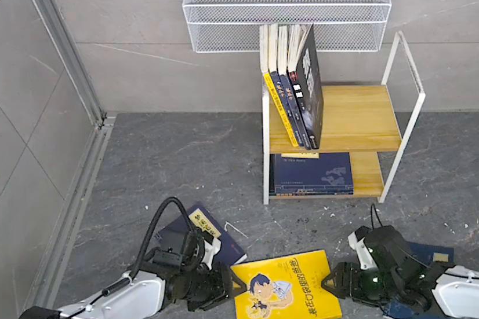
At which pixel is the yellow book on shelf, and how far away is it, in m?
(264, 33), 0.802 m
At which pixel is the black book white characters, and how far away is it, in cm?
(304, 76), 80.2 cm
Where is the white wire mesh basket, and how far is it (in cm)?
(358, 9), 92.5 cm
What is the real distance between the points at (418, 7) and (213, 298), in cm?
80.3
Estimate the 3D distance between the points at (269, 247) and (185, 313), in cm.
22.7
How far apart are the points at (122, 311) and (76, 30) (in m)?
0.802
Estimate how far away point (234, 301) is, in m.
0.863
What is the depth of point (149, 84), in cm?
119.0
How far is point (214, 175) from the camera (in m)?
1.097
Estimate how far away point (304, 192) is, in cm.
99.8
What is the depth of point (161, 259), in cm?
73.0
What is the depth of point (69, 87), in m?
1.145
